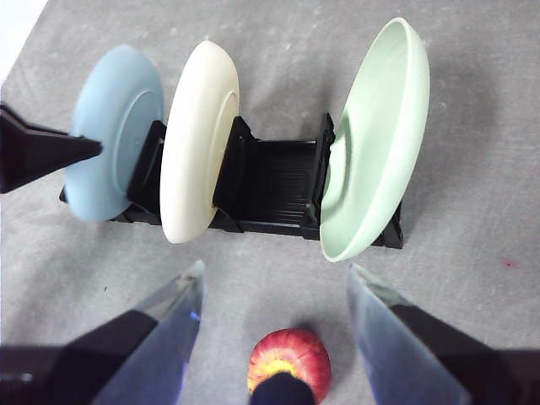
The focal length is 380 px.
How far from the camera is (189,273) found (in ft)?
0.398

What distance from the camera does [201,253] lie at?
0.456 meters

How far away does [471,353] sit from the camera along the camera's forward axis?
70 millimetres

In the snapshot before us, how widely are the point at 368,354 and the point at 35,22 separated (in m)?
1.020

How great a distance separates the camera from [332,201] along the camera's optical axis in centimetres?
40.1

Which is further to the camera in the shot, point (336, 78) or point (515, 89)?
point (336, 78)

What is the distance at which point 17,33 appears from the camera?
812 mm

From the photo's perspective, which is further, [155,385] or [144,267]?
[144,267]

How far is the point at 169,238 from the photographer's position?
1.109ft

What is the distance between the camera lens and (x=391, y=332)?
3.79 inches

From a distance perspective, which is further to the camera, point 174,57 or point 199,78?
point 174,57

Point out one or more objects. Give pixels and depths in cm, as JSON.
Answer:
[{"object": "apple", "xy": [289, 359], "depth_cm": 31.4}]

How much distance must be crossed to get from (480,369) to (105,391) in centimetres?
6.6

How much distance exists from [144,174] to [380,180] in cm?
31.5

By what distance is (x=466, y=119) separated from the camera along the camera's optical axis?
0.395 metres

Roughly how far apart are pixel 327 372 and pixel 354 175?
0.612 feet

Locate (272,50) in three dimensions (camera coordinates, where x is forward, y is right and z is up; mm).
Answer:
(542, -7, 215)

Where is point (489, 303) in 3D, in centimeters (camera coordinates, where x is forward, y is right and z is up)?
(32.7, 18.2, -8.7)
